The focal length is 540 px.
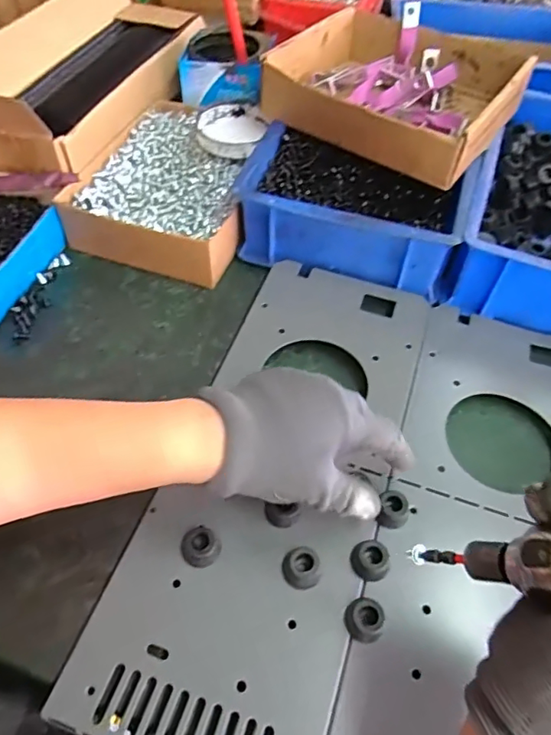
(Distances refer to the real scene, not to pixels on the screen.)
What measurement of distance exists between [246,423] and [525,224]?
413mm

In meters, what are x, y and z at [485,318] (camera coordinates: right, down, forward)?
(0.188, -0.044, 0.487)

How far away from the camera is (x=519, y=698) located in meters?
0.20

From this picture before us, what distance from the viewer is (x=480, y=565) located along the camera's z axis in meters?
0.26

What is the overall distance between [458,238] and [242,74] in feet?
1.02

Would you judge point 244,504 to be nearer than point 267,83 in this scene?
Yes

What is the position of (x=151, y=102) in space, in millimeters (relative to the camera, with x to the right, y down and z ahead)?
(-139, -297, 610)

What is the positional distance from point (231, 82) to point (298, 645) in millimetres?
547

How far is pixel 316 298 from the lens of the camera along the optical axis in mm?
487

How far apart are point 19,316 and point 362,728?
1.345 ft

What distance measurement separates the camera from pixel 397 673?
12.36 inches

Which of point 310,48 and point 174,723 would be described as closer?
point 174,723

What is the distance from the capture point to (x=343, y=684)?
310 millimetres

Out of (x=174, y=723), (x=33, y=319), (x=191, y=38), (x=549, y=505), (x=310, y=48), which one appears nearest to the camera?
(x=549, y=505)

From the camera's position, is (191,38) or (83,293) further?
(191,38)

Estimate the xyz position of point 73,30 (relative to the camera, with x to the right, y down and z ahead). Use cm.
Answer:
(-23.3, -38.9, 62.7)

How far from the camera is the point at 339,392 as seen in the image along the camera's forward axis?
33.0cm

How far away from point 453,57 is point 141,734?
64.4 cm

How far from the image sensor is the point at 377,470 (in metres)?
0.39

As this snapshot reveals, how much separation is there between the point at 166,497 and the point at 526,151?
0.51 metres

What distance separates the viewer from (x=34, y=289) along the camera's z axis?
50.5 centimetres

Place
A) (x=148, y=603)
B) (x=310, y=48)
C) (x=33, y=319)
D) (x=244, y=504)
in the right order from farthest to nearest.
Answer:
(x=310, y=48) > (x=33, y=319) > (x=244, y=504) > (x=148, y=603)

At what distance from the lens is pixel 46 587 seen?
34.7 cm
